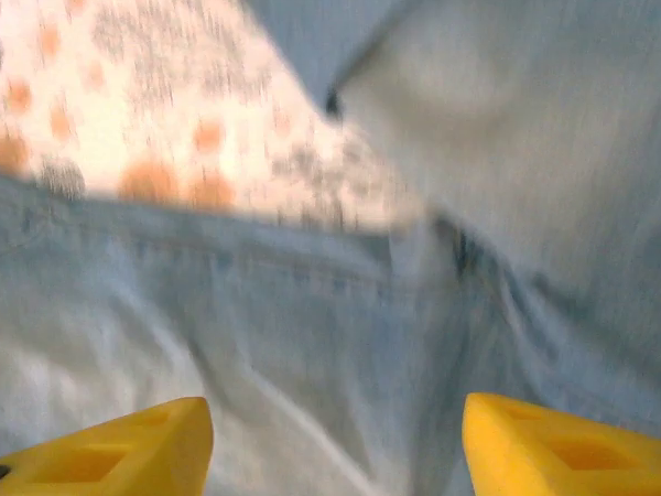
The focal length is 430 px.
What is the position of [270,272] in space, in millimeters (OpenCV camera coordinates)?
(-37, 15, 265)

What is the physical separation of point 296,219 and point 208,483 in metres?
0.173

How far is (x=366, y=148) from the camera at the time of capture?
26.1 centimetres

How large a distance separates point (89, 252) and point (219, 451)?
0.501 feet

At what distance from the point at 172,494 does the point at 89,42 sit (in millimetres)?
309

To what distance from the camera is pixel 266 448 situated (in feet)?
0.859

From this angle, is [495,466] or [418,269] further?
[418,269]

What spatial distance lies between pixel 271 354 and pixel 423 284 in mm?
101

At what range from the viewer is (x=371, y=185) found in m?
0.260

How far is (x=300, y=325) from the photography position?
262mm

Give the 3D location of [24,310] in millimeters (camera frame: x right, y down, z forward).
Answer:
(-204, 42, 284)

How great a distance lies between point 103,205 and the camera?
28.1 centimetres

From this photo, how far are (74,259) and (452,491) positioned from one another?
27.7 cm

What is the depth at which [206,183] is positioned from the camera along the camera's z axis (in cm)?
27.3

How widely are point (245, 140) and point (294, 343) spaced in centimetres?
13.0

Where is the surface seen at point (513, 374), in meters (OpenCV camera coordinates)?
(0.106, 0.073, 0.246)

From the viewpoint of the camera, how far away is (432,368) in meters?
0.251

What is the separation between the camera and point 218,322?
0.268 metres

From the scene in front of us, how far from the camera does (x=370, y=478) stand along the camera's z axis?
253 millimetres

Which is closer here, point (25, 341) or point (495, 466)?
point (495, 466)

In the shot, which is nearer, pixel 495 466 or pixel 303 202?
pixel 495 466
